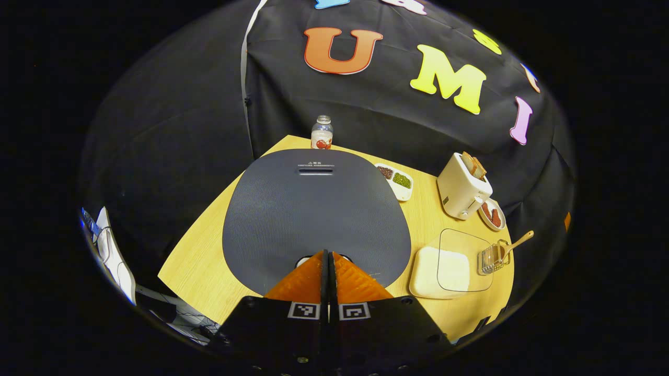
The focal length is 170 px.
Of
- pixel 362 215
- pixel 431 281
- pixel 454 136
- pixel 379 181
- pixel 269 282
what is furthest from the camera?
pixel 454 136

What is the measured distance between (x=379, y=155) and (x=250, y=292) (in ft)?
2.33

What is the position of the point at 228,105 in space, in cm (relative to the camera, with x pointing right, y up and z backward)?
(-46.5, 42.5, -53.1)

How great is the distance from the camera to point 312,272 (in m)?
0.10

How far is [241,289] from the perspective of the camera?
8.58 inches

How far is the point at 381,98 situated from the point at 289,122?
417 millimetres

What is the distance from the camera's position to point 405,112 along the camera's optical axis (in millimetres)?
553

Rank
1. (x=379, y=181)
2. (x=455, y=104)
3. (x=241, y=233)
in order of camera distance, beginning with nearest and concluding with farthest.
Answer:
1. (x=241, y=233)
2. (x=379, y=181)
3. (x=455, y=104)

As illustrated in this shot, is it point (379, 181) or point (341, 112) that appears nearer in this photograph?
point (379, 181)

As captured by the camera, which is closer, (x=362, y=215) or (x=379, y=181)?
(x=362, y=215)

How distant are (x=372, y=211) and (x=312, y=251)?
0.08 meters

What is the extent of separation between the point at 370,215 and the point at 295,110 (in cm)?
65.7

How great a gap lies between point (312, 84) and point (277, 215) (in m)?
0.64

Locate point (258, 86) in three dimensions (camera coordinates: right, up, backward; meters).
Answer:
(-0.344, 0.536, -0.563)

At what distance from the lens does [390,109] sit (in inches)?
22.14

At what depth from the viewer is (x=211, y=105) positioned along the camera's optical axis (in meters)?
0.46

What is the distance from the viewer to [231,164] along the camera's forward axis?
71.5 centimetres

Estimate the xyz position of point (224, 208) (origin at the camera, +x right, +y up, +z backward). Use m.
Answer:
(-0.268, -0.049, -0.341)

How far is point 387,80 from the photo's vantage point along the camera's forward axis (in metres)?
0.48

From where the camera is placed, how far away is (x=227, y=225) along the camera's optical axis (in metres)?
0.15

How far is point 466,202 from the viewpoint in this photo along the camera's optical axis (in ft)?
1.25

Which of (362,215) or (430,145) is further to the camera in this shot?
(430,145)

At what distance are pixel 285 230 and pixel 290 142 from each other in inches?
21.41
